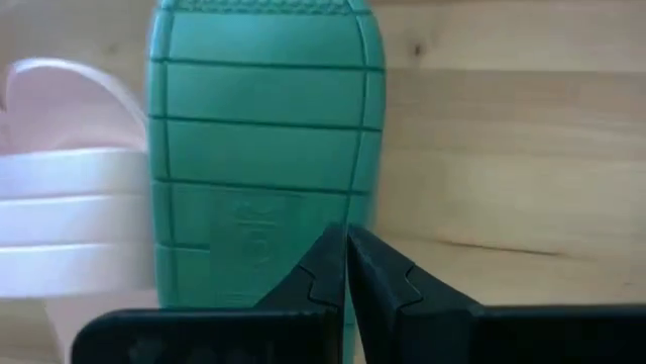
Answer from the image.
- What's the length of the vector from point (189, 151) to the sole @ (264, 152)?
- 1.1 in
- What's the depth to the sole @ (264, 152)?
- 4.7 in
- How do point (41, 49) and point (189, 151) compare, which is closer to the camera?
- point (189, 151)
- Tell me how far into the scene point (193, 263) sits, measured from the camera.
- 5.1 in
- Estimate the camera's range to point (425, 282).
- 2.7 in
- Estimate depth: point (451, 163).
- 6.9 in
